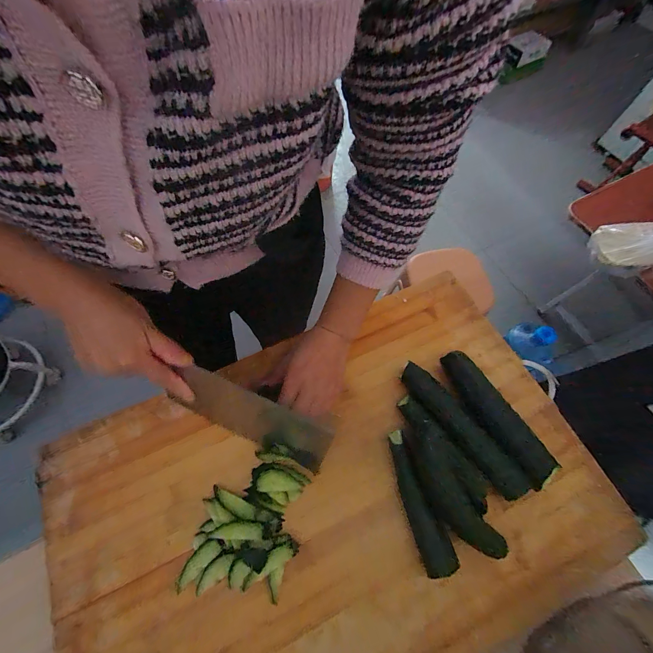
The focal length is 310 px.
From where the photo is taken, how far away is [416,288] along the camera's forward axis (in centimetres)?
43.1

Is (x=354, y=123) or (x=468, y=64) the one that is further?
(x=354, y=123)

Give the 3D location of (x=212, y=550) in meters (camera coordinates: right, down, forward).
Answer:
(-0.112, 0.222, 0.307)

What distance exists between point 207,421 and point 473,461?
0.997 ft

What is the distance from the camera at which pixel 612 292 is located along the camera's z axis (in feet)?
3.397

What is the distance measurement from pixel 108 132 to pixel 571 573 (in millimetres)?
532

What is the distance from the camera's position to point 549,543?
1.065 ft

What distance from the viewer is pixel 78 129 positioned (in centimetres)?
15.2

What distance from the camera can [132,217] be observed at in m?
0.192

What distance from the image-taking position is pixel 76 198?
6.78 inches

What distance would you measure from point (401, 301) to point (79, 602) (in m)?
0.471

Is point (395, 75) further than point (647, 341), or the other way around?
point (647, 341)

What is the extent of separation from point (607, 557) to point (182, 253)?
508 millimetres

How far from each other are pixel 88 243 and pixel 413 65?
241mm

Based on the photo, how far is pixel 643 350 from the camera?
0.891 meters

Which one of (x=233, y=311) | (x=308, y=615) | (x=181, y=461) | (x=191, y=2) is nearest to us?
(x=191, y=2)

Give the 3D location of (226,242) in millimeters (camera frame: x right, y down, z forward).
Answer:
(-72, -60, 224)

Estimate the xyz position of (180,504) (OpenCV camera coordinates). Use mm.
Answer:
(-157, 190, 333)

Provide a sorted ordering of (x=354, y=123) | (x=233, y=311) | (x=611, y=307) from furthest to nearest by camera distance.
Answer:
(x=611, y=307) > (x=233, y=311) > (x=354, y=123)

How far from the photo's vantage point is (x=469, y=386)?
359 millimetres

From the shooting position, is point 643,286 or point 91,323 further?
point 643,286

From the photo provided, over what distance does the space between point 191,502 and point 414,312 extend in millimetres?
347

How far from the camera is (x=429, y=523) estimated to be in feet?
1.022
